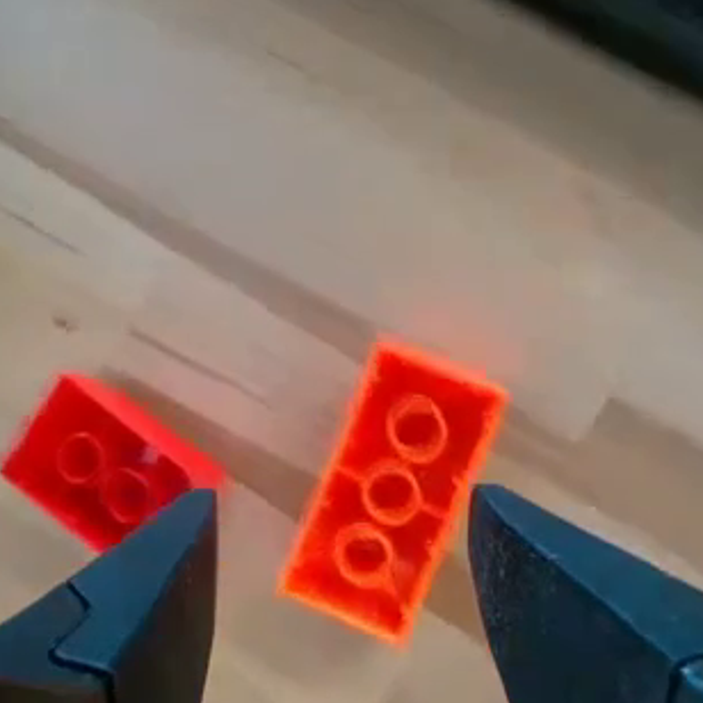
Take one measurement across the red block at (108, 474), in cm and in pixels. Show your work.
True size ≈ 3.4 cm
Edge pixels: (68, 529), (149, 419)
Size in pixels = sqrt((149 - 68)^2 + (529 - 419)^2) = 137 px
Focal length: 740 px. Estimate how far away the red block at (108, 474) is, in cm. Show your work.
Depth = focal length * true size / size in pixels = 740 * 3.4 / 137 = 18.4 cm
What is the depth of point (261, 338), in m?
0.196
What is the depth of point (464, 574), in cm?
18.8
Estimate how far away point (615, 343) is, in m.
0.181
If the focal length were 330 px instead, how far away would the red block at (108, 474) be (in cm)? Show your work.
Depth = focal length * true size / size in pixels = 330 * 3.4 / 137 = 8.2 cm
